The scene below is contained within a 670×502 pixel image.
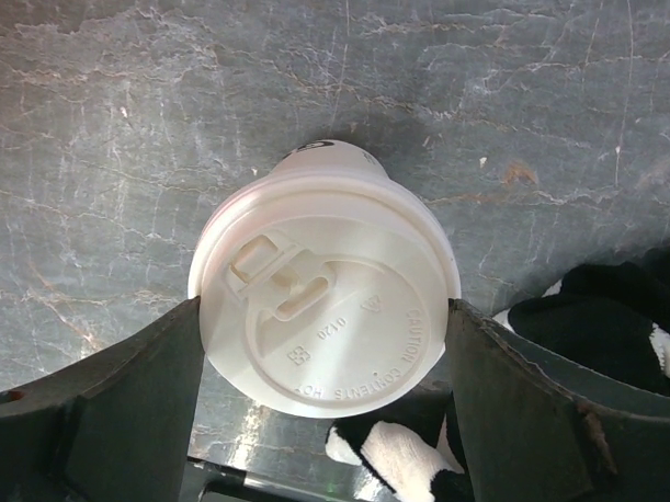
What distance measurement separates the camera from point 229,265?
13.7 cm

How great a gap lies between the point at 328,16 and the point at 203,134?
8.6 centimetres

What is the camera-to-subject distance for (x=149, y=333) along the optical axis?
0.109 m

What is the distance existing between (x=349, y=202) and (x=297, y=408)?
7.1 centimetres

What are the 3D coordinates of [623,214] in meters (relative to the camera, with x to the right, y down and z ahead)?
(0.164, -0.021, 0.269)

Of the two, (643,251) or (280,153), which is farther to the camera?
(643,251)

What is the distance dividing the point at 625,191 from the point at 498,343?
8.35 inches

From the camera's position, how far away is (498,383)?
0.326ft

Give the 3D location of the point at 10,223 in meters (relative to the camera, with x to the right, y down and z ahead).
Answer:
(-0.185, -0.016, 0.266)

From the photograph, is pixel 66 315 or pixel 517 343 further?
pixel 66 315

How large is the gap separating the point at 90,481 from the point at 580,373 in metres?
0.086

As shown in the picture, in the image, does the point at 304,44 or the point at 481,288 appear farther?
the point at 481,288

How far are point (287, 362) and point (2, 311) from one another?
23.6cm

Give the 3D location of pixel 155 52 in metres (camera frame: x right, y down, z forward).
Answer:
(-0.088, -0.098, 0.232)

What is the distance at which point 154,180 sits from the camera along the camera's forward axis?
25.8cm

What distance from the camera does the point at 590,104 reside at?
0.805ft

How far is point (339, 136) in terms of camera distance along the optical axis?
249 millimetres

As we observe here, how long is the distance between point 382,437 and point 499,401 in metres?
0.202

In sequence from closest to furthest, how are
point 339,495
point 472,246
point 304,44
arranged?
point 304,44, point 472,246, point 339,495

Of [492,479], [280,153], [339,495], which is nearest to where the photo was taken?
[492,479]

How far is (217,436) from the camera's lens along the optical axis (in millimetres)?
332

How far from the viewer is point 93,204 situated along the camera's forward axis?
0.263 metres

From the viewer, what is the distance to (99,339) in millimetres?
298
